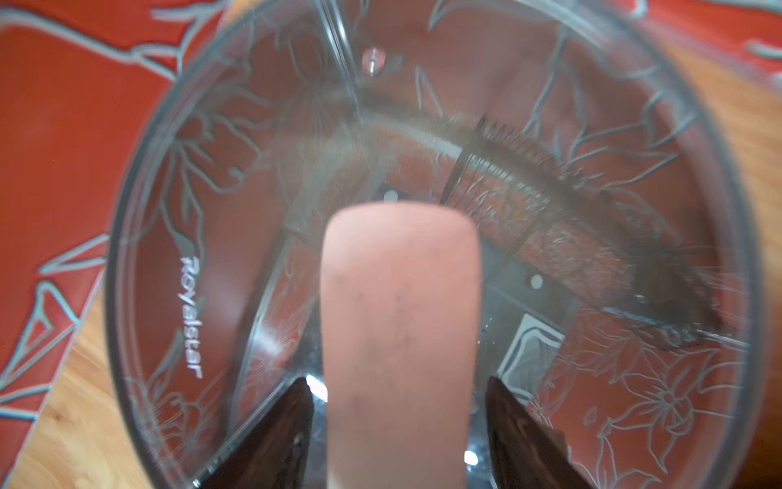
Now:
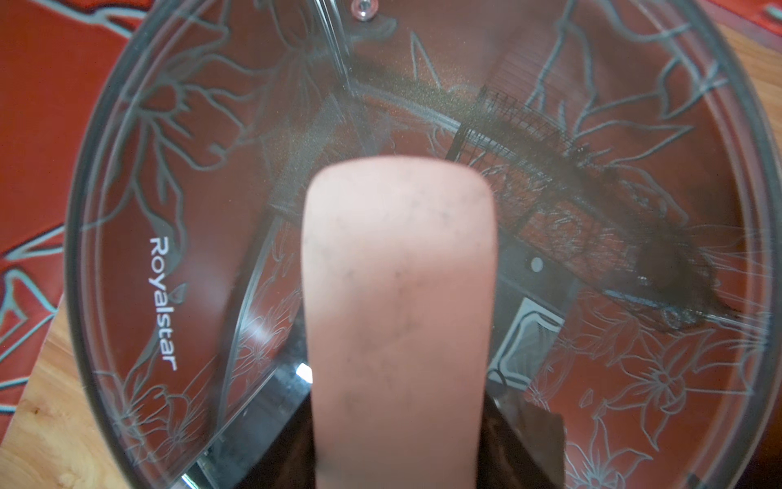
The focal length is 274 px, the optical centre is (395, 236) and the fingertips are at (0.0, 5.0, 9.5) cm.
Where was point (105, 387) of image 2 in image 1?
[132, 394]
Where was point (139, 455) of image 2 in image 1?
[158, 458]
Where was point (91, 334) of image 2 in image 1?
[123, 344]
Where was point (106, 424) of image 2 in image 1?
[133, 427]
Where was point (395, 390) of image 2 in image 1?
[395, 394]
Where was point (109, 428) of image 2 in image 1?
[135, 431]
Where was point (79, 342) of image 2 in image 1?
[113, 352]
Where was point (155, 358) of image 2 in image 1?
[175, 367]
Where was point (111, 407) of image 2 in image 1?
[137, 412]
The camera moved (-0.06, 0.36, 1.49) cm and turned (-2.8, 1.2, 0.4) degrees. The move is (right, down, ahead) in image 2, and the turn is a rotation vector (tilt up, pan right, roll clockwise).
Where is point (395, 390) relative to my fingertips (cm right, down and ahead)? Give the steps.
Same point in image 1: (395, 394)
Lens distortion: small, but non-square pixels can throw off triangulation
Estimated depth ≈ 7.2 cm
Right of the camera ≈ 0.0 cm
Down from the camera ≈ 3.8 cm
Offset = (right, down, depth) - fingertips = (0.0, 3.8, 7.2) - (0.0, 5.0, 9.5) = (0.0, -1.2, -2.3) cm
Between the fingers? no
